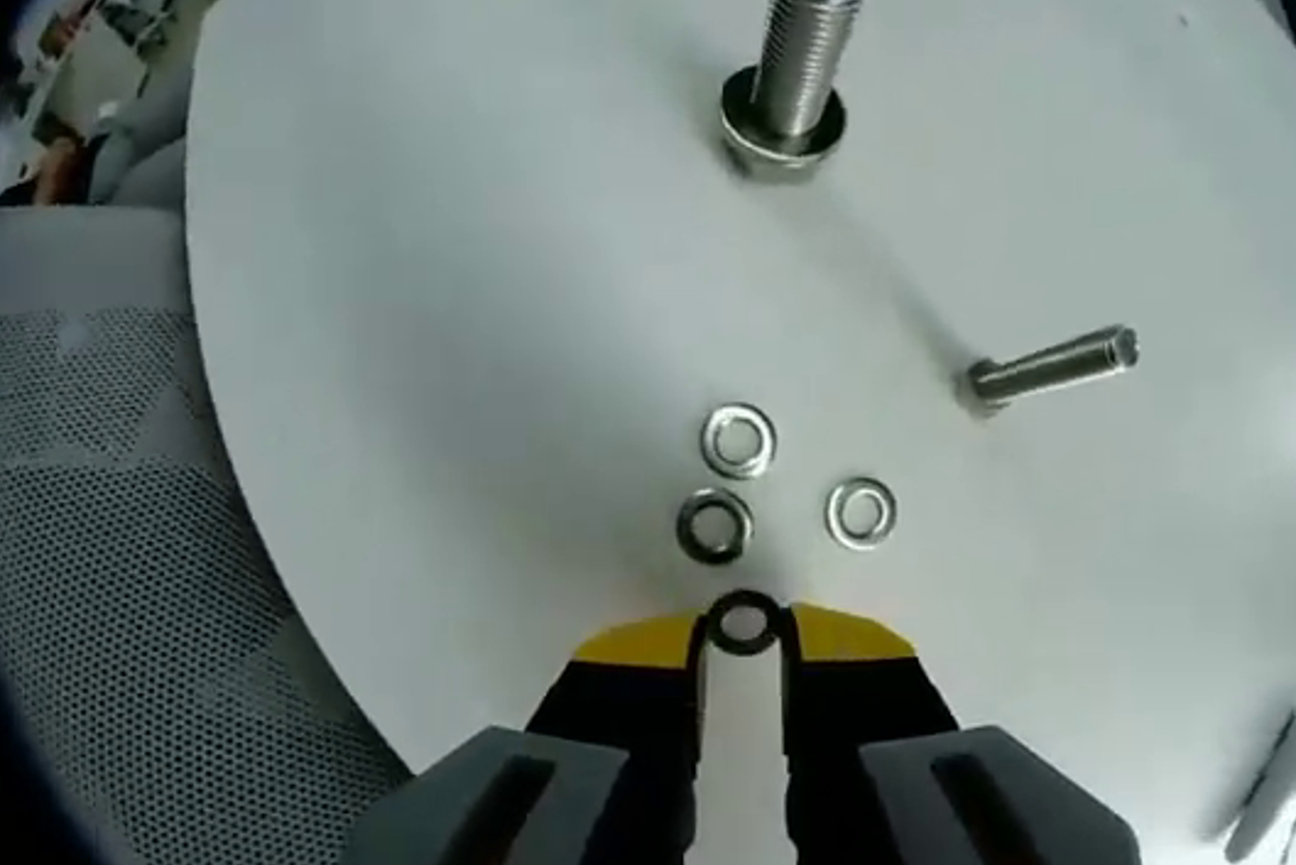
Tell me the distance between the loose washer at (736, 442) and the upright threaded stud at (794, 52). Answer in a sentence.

That's roughly 9.6 centimetres.

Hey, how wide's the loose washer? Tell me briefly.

1.9 centimetres wide.

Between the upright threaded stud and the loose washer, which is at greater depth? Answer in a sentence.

The loose washer sits farther back.

